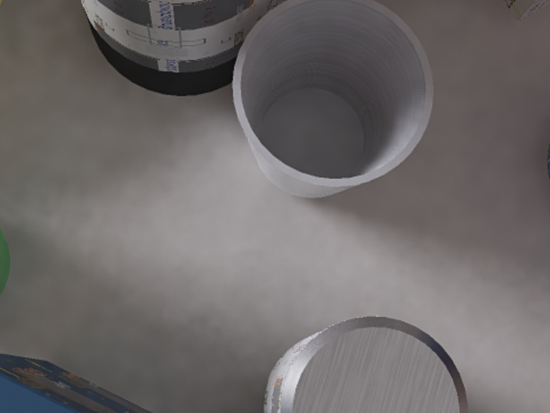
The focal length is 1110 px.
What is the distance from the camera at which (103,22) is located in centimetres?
44.8

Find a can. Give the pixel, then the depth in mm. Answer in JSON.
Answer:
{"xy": [367, 402], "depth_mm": 380}

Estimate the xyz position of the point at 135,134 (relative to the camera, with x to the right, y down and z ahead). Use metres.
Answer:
(-0.065, -0.034, 0.515)

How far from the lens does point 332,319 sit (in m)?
0.506

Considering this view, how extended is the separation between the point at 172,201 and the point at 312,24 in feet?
0.366

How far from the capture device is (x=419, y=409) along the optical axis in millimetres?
381

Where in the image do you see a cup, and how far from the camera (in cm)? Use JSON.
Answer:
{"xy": [331, 92], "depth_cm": 51.9}

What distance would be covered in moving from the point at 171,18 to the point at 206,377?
17.1 centimetres

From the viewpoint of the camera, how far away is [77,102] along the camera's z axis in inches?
20.29

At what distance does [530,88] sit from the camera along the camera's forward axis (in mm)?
530

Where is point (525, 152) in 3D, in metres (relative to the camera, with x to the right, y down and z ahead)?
(0.119, -0.026, 0.525)

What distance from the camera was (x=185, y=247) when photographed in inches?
19.98

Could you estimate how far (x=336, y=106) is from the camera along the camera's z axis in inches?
20.41

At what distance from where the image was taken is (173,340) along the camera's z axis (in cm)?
50.1
